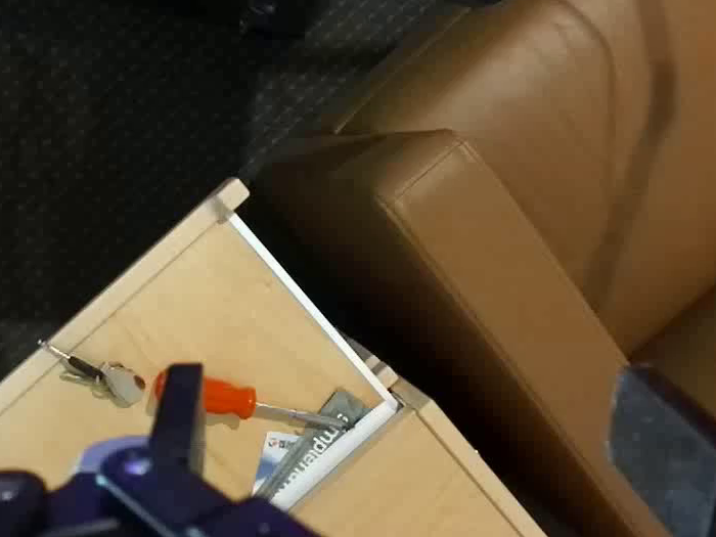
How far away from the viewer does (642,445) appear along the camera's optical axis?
15.3 cm

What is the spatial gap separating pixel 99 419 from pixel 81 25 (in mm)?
800

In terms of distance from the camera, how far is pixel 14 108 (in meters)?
1.185

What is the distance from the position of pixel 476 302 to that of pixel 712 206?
549 millimetres

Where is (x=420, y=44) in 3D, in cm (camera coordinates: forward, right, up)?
(108.1, 8.5, 31.2)

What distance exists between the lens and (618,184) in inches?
39.74

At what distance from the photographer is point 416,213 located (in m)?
0.659

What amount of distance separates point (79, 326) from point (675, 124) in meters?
0.792

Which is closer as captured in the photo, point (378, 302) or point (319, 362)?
point (319, 362)

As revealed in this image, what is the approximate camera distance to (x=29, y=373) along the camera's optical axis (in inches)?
24.05

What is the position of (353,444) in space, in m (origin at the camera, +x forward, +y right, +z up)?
(0.693, -0.005, -0.164)

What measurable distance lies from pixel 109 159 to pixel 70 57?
172 mm

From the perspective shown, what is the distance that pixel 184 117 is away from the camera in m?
1.268

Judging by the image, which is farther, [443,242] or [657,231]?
[657,231]

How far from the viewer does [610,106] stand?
0.985 metres

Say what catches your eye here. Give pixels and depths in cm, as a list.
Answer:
- keys [124,385]: 63.5 cm
- pullout table [206,306]: 65.0 cm
- sofa [558,200]: 98.4 cm
- carpet [57,139]: 121.3 cm
- screwdriver handle [230,401]: 65.0 cm

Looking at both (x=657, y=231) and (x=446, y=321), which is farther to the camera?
(x=657, y=231)

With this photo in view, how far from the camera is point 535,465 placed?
81.1 centimetres
